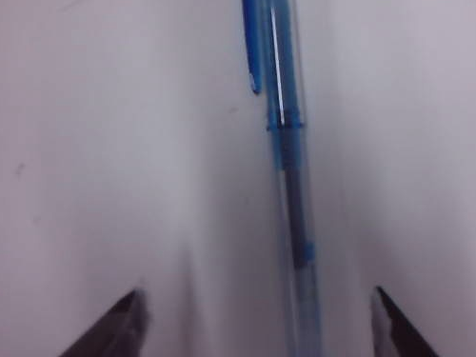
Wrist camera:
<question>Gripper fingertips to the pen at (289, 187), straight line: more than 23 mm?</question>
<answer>yep</answer>
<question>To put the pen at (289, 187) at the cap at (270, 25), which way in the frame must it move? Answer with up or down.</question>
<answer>up</answer>
